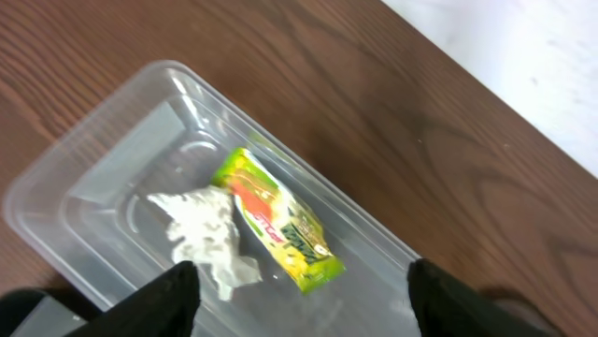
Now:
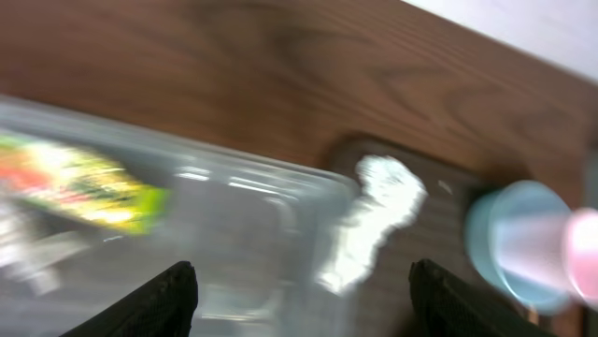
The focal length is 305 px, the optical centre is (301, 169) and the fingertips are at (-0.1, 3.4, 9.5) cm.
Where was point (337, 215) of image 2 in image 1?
out of view
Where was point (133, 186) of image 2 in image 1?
[326, 253]
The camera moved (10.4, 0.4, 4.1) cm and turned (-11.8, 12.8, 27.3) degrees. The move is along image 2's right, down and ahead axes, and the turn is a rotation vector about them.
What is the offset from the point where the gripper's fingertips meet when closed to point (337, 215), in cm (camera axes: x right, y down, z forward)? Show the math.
Match in image 1: out of view, so can't triangulate
Estimated depth ≈ 29.2 cm
Right of the camera = (x - centre x) * depth / focal length = (337 - 301) * 29.2 / 305 = 3.4 cm
Down from the camera = (y - centre y) * depth / focal length = (215 - 169) * 29.2 / 305 = 4.4 cm
Offset = (right, down, depth) - fingertips = (3.4, 4.4, 29.2) - (-0.1, 3.4, 9.5) = (3.5, 1.0, 19.7) cm
Between the fingers? no
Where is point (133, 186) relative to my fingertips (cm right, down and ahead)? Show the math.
Match in image 1: (326, 253)
Lens distortion: small
Without the rotation = (326, 253) rotated by (11.8, -12.8, -27.3) degrees = (280, 186)
Parallax in x = 280 - 133 = 147 px
Pixels from centre = 280 - 301 = -21 px
Depth = (focal length * move right - pixels from centre * move ahead) / parallax = (305 * 10.4 - (-21) * 4.1) / 147 = (3172 - (-86.1)) / 147 = 3258.1 / 147 = 22.2 cm
Right of the camera ≈ -12.4 cm
Down from the camera ≈ 1.3 cm
Offset = (right, down, depth) - fingertips = (-12.4, 1.3, 22.2) - (-0.1, 3.4, 9.5) = (-12.3, -2.1, 12.7) cm
Between the fingers? no
